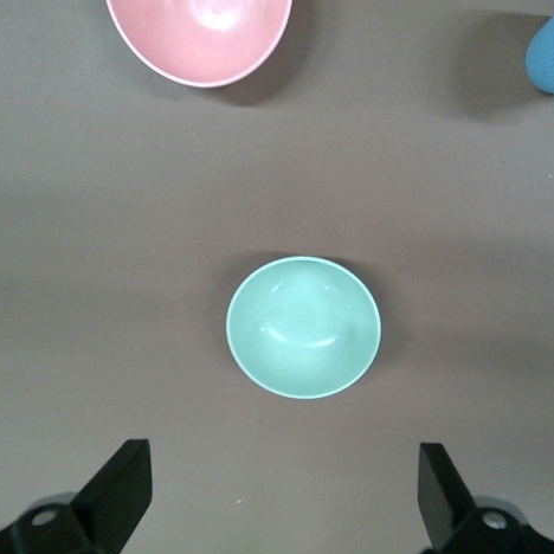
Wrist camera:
**Follow the gripper's pointing line: does it get within 3 centimeters of the green bowl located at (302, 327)? Yes or no?**
Yes.

